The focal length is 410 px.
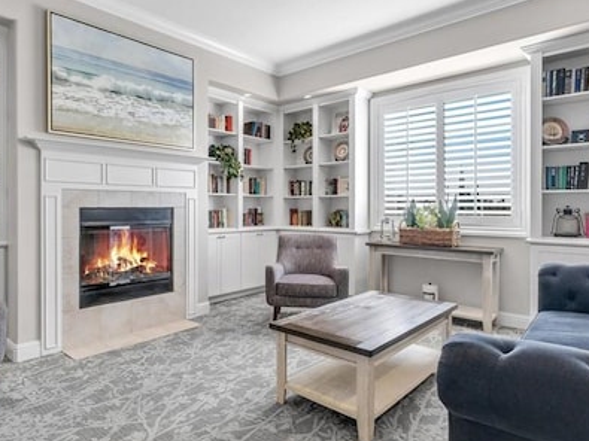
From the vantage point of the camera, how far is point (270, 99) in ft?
17.6

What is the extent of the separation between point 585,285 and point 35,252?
3.97 metres

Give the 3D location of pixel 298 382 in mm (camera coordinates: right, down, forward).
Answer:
(11, 966, 2492)

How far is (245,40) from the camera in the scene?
4453 millimetres

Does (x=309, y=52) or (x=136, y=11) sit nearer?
(x=136, y=11)

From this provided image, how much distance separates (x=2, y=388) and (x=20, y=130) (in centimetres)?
184

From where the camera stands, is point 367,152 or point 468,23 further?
point 367,152

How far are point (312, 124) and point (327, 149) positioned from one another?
0.40 metres

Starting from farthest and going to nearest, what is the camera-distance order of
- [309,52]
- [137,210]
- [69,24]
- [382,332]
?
1. [309,52]
2. [137,210]
3. [69,24]
4. [382,332]

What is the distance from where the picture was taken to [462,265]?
15.1 feet

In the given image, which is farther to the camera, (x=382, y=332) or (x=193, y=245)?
(x=193, y=245)

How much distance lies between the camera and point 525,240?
13.5 feet

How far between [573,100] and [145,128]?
12.9 ft

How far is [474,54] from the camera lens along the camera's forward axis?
13.0 ft

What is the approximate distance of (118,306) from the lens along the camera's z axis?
3611mm

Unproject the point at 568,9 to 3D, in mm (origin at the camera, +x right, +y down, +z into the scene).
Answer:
(2159, -1689, 3461)

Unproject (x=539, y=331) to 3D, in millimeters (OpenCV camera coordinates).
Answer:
(1367, 626, 2503)

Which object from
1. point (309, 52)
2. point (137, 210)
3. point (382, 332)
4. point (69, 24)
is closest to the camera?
point (382, 332)

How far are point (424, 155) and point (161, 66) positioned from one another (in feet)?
10.0

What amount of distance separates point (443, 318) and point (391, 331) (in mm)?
632

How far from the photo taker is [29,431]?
2.05 metres

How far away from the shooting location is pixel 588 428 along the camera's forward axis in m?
1.09

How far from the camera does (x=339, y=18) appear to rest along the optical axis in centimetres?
400
